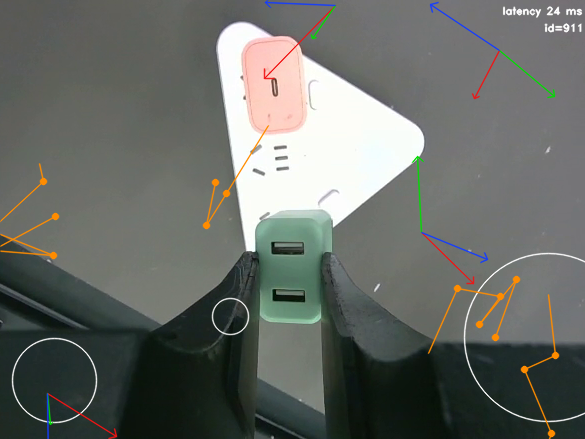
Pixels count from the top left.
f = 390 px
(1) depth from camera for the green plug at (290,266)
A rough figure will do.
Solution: Estimated at 6 inches.
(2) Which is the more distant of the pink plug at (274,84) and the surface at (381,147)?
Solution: The surface at (381,147) is farther.
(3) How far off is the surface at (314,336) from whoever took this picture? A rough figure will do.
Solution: Approximately 13 inches.
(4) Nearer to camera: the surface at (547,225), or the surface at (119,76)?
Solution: The surface at (119,76) is closest.
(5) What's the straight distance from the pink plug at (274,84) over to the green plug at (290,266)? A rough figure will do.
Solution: ~3 inches
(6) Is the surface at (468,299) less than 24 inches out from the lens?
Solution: Yes
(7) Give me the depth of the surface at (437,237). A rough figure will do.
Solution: It's about 13 inches away.
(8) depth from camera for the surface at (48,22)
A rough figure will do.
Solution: 8 inches or so.
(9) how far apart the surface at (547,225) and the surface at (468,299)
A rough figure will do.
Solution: Best guess: 4 inches.
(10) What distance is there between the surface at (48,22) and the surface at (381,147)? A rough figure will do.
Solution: Approximately 8 inches.
